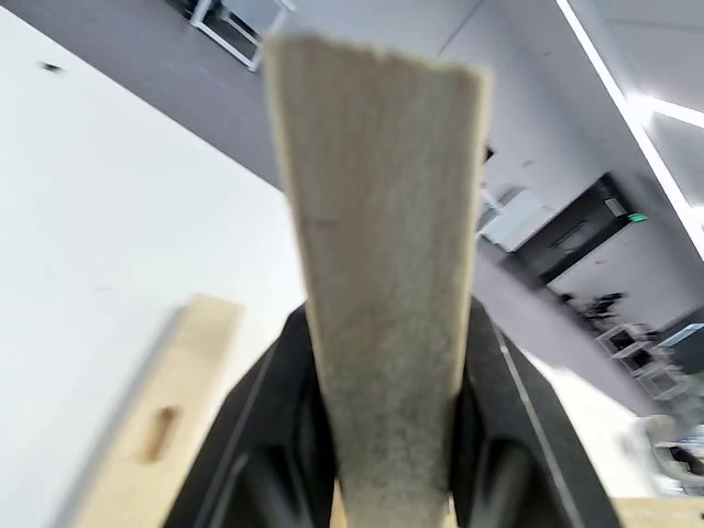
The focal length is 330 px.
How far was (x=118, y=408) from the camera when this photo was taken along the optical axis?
0.658 ft

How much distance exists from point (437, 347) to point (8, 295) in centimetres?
27.6

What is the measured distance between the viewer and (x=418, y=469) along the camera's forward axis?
0.064m

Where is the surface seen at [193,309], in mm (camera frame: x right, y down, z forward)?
(-142, 23, 274)

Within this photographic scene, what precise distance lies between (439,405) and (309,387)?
0.076ft

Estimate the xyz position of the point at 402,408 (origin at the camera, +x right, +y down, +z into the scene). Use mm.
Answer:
(7, 23, 59)

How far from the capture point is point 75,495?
0.161 m

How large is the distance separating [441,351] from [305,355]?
24mm

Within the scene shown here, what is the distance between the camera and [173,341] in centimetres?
24.6

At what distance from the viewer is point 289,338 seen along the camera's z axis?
64 mm

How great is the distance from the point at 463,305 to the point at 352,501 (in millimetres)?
47

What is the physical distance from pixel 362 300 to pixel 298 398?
0.019 meters

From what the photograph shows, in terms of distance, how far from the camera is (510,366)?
0.059 meters

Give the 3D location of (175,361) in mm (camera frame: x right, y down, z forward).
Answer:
(-135, 57, 236)

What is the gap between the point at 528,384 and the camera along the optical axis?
0.056m

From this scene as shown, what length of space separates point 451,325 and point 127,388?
0.235m

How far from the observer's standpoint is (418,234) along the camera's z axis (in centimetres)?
5.2

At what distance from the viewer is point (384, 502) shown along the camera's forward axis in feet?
0.221
